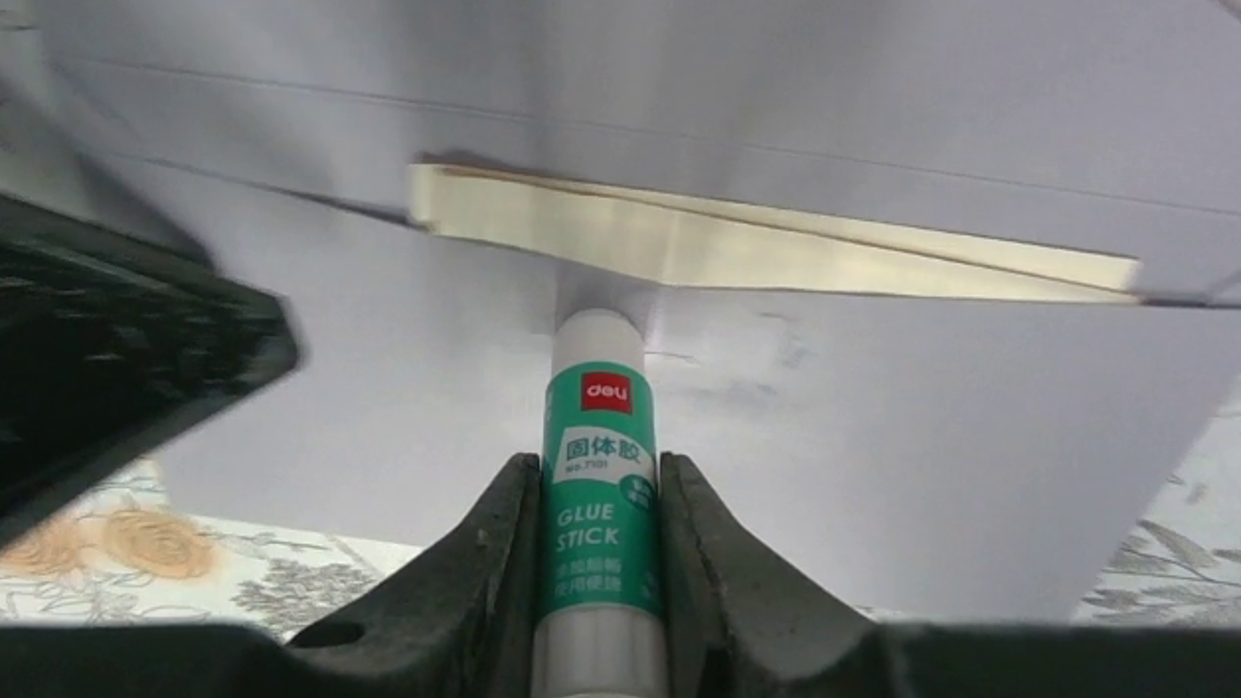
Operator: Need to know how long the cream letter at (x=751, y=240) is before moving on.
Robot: 13.3 cm
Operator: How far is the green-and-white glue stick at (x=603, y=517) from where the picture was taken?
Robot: 12.5 cm
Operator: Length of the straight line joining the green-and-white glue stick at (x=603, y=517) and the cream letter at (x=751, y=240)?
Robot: 5.9 cm
